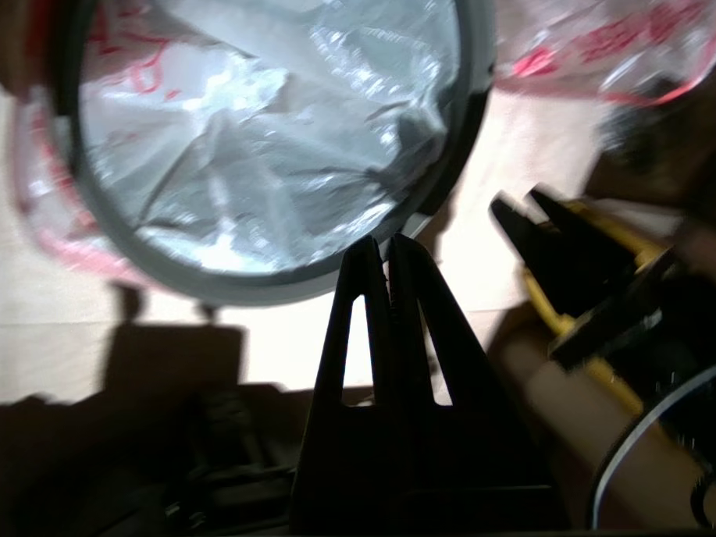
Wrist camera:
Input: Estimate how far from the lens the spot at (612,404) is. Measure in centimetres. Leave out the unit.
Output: 84.9
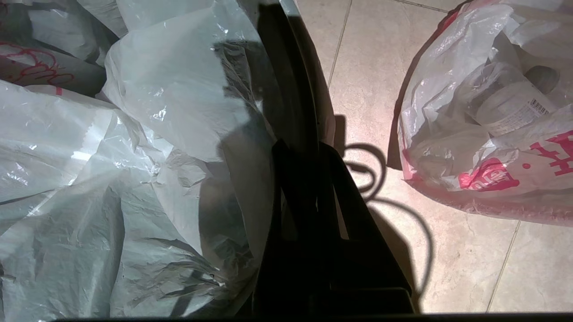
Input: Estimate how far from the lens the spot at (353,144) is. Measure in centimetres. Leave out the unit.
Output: 39.5
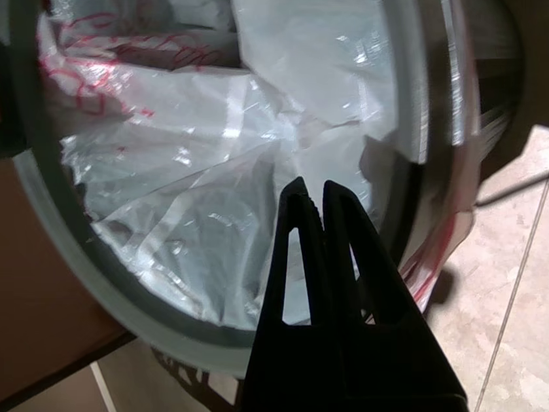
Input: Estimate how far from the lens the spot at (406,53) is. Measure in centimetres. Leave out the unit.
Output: 12.6
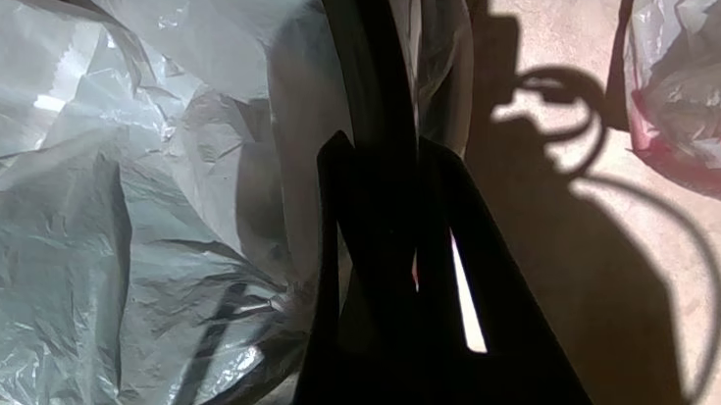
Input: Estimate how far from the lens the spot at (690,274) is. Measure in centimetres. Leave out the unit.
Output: 45.2
